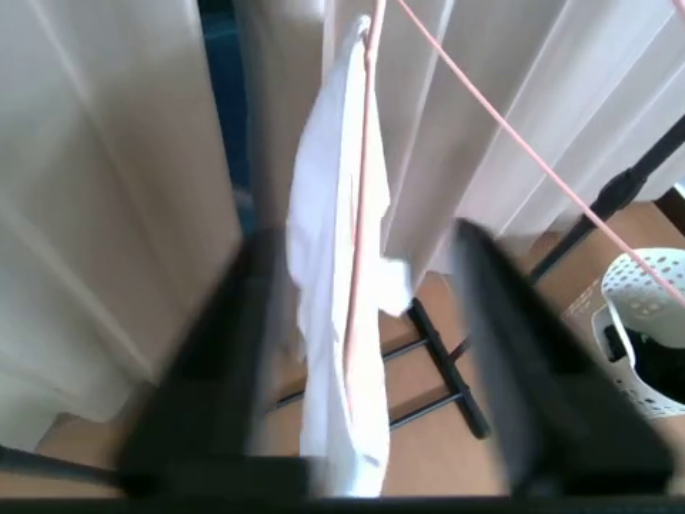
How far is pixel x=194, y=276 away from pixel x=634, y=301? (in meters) 1.192
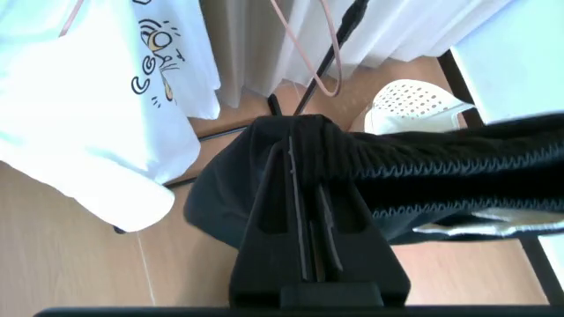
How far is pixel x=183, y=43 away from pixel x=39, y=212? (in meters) 1.045
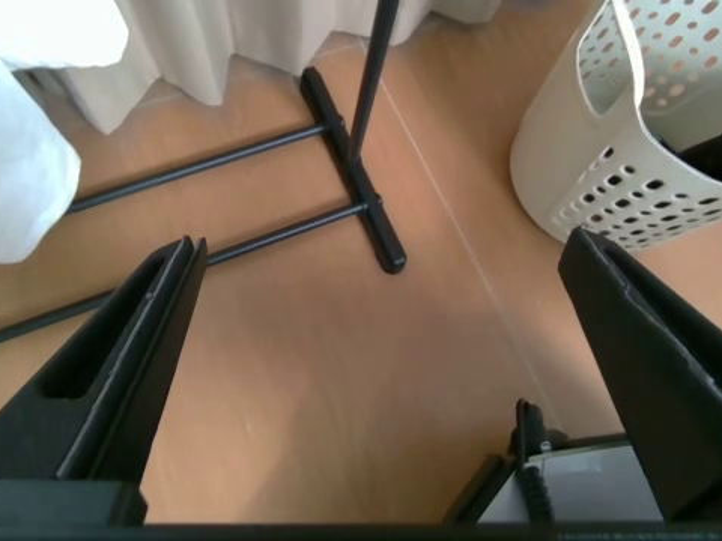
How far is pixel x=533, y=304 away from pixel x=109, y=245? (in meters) 0.710
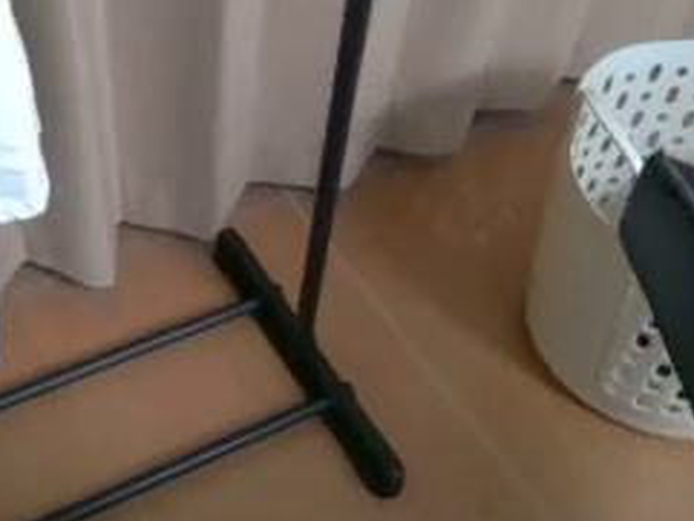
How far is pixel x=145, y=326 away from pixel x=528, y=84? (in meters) 0.706
